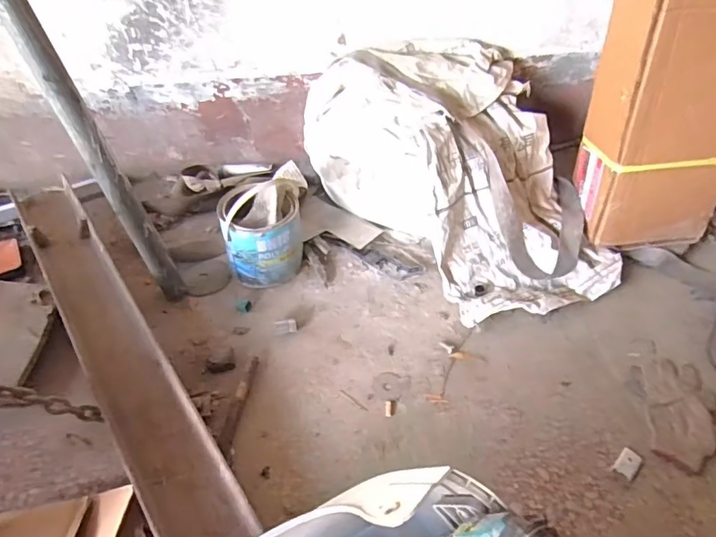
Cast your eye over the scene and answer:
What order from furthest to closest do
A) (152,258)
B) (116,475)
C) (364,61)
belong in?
(364,61) → (152,258) → (116,475)

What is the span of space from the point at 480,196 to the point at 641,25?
406 mm

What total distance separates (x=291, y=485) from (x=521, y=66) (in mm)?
1099

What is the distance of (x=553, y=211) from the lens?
1145 millimetres

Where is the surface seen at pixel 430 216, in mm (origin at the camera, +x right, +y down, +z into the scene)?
(142, -101, 996)

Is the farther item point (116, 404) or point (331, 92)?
point (331, 92)

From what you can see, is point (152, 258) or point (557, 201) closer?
point (152, 258)

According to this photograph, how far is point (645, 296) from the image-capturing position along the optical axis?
1040 millimetres

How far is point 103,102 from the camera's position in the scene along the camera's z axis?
3.801 ft

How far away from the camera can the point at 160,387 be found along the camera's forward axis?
860 mm

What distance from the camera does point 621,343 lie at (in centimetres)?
97.7

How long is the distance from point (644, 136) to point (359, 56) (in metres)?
0.60

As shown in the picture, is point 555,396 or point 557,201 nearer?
point 555,396

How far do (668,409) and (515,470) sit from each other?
0.990 ft

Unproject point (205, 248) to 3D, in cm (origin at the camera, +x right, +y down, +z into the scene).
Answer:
(-33.6, -4.4, 112.1)

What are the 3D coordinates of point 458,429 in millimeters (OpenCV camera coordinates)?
(169, 270, 853)

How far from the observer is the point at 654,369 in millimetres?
929

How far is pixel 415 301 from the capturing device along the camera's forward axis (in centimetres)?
105.2

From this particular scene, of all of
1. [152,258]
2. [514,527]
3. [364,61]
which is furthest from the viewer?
[364,61]

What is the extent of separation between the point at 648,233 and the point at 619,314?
26.5 centimetres

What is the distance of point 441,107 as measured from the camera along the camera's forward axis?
1.03 meters

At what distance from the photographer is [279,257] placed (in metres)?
1.04

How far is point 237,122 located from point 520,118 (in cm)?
67.1
